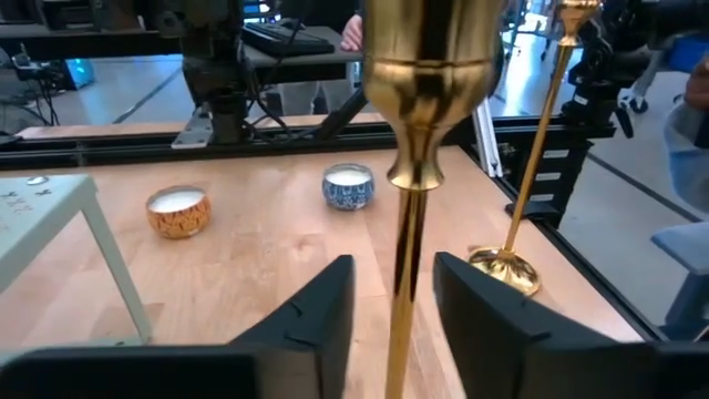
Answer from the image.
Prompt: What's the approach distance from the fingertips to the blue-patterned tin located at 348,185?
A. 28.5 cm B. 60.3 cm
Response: A

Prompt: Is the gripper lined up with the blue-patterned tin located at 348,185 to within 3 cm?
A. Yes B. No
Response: B

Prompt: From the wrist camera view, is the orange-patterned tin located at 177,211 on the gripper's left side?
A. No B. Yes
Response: B

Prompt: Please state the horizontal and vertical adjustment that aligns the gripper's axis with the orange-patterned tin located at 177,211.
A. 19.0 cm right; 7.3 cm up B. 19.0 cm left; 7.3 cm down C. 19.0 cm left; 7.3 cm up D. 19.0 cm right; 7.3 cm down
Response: B

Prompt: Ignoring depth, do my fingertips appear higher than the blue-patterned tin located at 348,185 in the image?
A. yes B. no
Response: B

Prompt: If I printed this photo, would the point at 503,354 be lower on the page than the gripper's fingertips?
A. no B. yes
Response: B

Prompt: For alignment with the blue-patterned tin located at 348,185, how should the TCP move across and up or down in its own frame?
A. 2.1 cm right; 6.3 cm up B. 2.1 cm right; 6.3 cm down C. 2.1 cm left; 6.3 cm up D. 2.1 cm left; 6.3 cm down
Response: D

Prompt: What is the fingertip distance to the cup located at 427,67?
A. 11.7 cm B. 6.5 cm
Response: B

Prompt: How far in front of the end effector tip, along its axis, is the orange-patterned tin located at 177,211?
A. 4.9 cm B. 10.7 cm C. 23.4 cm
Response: C

